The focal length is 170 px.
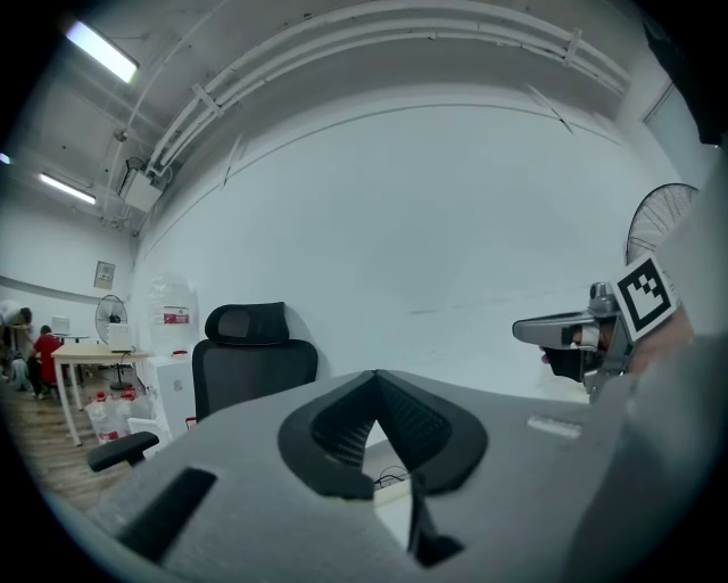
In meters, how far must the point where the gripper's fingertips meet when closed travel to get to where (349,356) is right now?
0.505

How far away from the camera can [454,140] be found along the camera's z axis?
60.0 centimetres

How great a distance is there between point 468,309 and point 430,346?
0.171 meters

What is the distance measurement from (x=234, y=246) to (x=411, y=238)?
935 millimetres

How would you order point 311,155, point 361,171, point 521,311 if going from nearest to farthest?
point 521,311, point 361,171, point 311,155

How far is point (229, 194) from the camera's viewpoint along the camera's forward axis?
947mm

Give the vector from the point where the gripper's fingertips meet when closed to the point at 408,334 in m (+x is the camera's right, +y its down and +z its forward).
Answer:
(0.126, 0.095, 0.429)

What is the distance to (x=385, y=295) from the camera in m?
0.577

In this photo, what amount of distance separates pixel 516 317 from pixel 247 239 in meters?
1.237

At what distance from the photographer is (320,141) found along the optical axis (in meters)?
0.792

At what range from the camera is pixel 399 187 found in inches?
24.61

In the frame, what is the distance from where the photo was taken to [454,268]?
1.748ft

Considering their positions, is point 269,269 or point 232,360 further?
point 269,269

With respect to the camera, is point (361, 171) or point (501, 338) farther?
point (361, 171)

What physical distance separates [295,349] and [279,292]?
0.262 meters

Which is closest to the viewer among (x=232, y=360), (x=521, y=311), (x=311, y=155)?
(x=521, y=311)

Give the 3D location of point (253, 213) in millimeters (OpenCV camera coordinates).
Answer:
(-645, -424, 820)

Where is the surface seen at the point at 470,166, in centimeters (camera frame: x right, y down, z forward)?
(42.9, -51.0, 56.6)

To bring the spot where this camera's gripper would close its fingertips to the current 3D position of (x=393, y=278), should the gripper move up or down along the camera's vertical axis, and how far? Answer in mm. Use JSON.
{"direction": "up", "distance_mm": 88}

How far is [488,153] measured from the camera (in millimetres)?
553

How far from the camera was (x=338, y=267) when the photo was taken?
2.084 ft

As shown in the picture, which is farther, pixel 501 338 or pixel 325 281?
pixel 325 281

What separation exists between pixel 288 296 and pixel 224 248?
620 mm

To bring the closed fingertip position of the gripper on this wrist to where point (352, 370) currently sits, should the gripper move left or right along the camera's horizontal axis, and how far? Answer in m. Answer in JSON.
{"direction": "left", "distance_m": 0.062}

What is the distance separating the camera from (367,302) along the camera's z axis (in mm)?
588

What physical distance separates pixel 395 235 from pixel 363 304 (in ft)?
0.897

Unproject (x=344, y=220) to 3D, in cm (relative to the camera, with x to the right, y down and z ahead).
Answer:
(-9.4, -27.5, 66.1)
